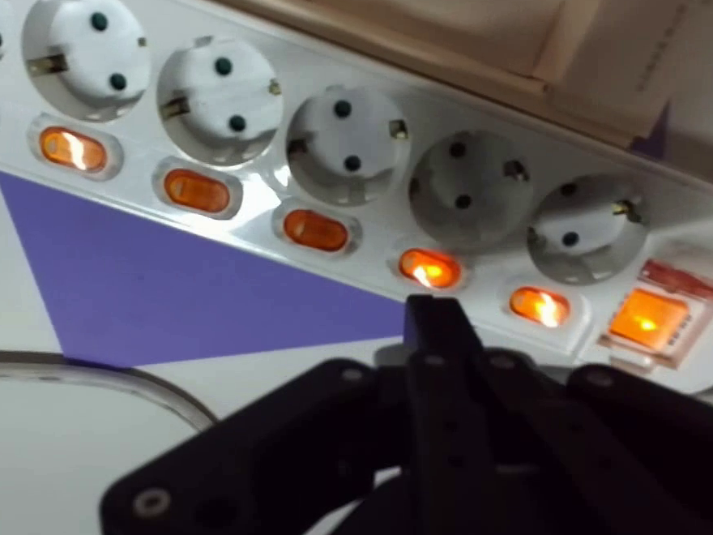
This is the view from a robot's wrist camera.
| the glowing switch located at (430, 267) vs the spot at (137, 394) nearer camera | the glowing switch located at (430, 267) |
| the spot at (624, 278) depth value | 206 millimeters |
| the spot at (471, 41) z-depth | 210 millimeters |
| farther object (the spot at (277, 95) | the spot at (623, 356)) | the spot at (623, 356) |
| camera-to-spot at (426, 168) distance | 204 millimeters |
